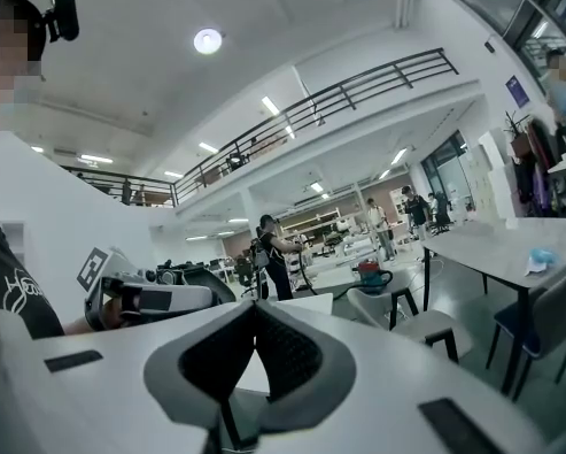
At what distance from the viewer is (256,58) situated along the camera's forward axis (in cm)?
299.5

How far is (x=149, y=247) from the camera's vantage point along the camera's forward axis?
2208 millimetres

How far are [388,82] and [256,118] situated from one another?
4.27 meters

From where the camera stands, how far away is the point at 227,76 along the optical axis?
10.746 feet

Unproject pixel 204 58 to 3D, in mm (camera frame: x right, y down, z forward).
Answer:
(-1743, -4087, 2844)

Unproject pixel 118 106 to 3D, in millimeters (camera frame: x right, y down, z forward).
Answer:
(-4469, -3370, 2892)

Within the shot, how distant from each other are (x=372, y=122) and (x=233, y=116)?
438.0cm

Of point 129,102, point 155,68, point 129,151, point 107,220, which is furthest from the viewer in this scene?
point 129,151

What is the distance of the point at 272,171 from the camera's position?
10.796 ft

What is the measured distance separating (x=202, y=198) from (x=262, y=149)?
1840 millimetres

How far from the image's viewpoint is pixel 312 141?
2965 millimetres

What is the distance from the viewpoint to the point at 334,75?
2952 millimetres

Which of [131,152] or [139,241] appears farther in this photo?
[131,152]

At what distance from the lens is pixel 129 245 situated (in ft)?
6.14

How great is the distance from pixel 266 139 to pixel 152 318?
4029 mm

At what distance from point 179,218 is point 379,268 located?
15.498 feet

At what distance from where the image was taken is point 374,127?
260.7cm

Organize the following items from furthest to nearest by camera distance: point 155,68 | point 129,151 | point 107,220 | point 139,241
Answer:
point 129,151, point 155,68, point 139,241, point 107,220

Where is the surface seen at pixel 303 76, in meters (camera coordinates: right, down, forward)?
(0.581, -3.394, 3.193)

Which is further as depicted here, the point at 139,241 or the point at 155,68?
the point at 155,68

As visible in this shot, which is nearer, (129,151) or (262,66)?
(262,66)

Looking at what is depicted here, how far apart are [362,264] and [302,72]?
416.0 cm

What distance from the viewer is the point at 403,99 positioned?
2.31 metres
